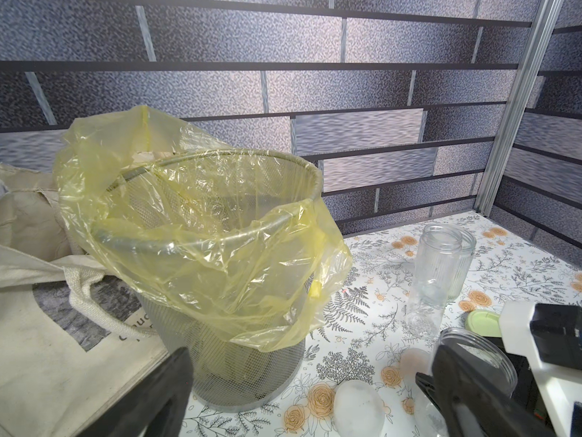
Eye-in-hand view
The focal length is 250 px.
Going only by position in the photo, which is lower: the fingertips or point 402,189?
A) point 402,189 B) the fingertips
B)
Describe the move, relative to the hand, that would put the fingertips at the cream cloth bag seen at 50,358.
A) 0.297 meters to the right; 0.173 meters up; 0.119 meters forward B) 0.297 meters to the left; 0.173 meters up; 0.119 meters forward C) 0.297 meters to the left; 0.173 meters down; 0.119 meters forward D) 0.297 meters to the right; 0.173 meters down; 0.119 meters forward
C)
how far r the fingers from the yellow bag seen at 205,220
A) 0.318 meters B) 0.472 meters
A)
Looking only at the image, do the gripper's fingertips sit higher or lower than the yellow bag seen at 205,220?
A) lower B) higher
A)
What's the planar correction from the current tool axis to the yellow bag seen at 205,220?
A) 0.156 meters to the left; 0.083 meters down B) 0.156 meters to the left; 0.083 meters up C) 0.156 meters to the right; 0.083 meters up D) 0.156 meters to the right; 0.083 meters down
A)
